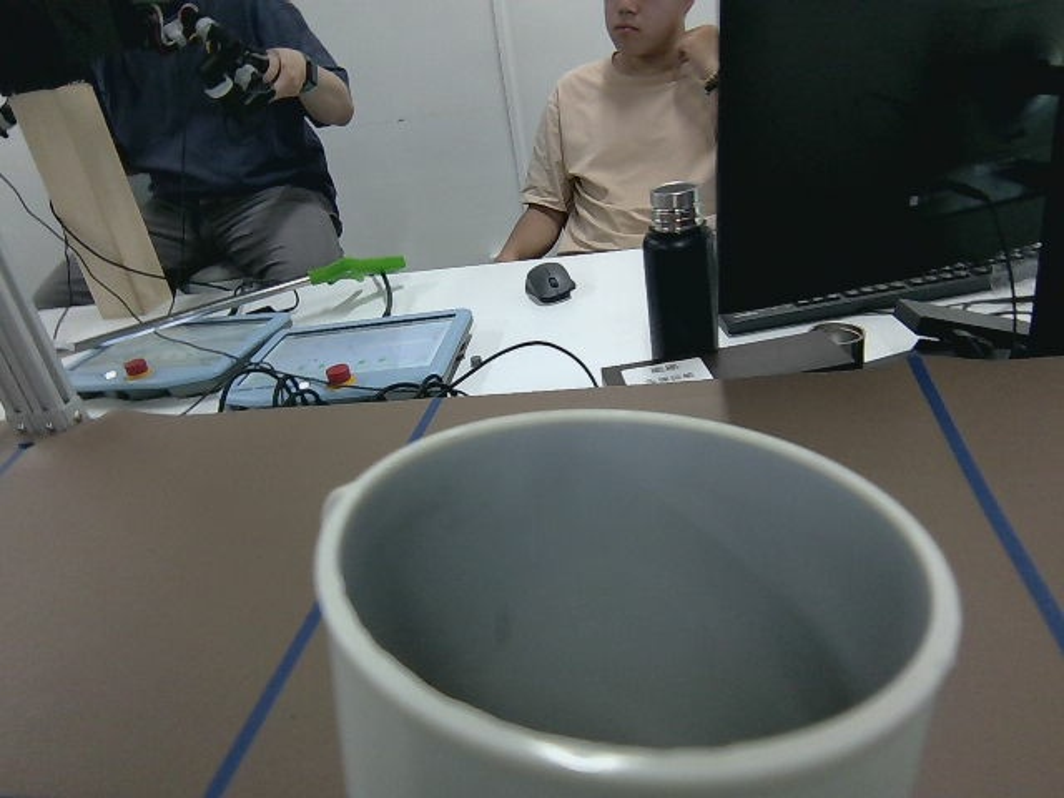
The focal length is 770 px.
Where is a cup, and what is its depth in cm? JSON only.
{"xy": [582, 602], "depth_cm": 14.9}
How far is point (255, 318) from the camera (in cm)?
119.0
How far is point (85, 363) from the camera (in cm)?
113.8
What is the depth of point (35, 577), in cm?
54.3
